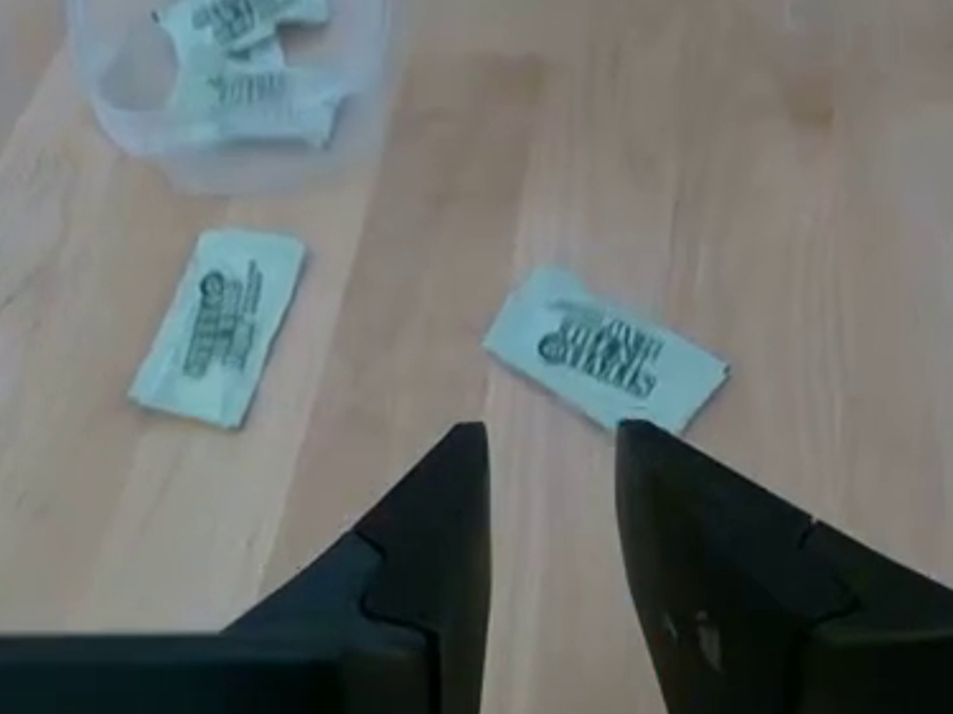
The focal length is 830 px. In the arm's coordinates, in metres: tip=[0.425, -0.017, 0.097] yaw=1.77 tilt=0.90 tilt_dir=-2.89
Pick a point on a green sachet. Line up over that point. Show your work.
Green sachet: pixel (623, 369)
Going straight down, the gripper lands at: (544, 603)
Error right in the picture ≈ 0.023 m
Error up in the picture ≈ 0.060 m
Picture right, in the arm's axes = (cos(yaw), sin(yaw)) = (cos(1.77), sin(1.77)) = (-0.198, 0.980)
Picture up, in the arm's axes = (-sin(yaw), cos(yaw)) = (-0.980, -0.198)
Move = error right * picture right + error up * picture up = 0.023 * (-0.198, 0.980) + 0.060 * (-0.980, -0.198) = (-0.063, 0.011) m
Goal = tip + move = (0.425, -0.017) + (-0.063, 0.011) = (0.362, -0.006) m
Distance to move = sqrt((-0.063)^2 + 0.011^2) = 0.064 m
Lined up already (within 0.02 m)? 0.064 >= 0.02, so no
